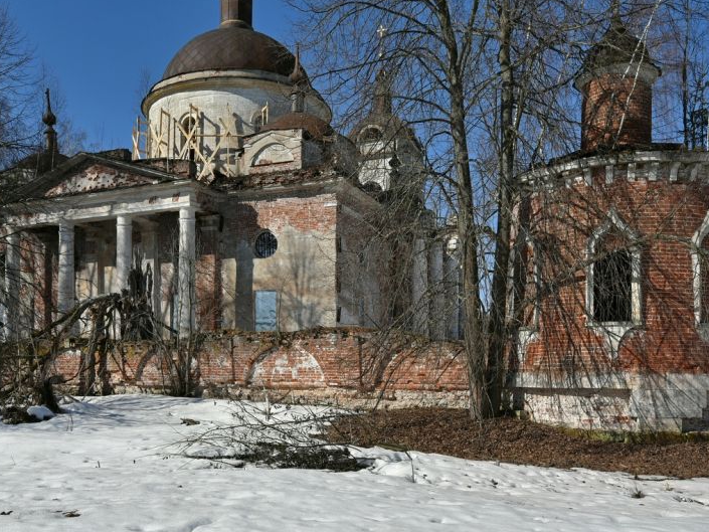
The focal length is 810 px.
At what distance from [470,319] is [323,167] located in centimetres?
888

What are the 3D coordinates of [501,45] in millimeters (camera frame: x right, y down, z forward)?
(2140, -3215, 11786)

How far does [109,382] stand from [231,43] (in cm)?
1434

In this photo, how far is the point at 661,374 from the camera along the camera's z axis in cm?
1173

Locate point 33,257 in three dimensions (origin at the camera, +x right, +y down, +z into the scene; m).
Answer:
(-9.82, -0.25, 24.57)

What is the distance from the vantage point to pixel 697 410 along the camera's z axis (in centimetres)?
1171

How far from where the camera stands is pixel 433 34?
11705 mm

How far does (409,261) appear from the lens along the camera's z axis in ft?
39.0

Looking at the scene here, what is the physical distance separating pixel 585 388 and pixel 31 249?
1790 centimetres

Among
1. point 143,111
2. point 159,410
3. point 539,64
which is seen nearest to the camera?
point 539,64

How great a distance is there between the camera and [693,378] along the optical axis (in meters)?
11.8

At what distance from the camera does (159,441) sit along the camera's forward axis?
10.2 m

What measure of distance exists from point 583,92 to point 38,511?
10.4 m

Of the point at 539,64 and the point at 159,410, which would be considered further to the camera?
the point at 159,410

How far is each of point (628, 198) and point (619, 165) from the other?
19.7 inches

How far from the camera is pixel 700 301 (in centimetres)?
1190

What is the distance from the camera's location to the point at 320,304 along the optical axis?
70.3 feet

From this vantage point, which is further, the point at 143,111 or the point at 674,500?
the point at 143,111

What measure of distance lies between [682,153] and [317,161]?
12.8m

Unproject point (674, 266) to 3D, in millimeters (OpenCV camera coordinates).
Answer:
(4613, -9, 11917)

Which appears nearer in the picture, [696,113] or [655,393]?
[655,393]

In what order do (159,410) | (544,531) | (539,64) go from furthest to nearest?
(159,410) → (539,64) → (544,531)

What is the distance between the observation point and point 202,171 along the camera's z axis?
80.0 feet
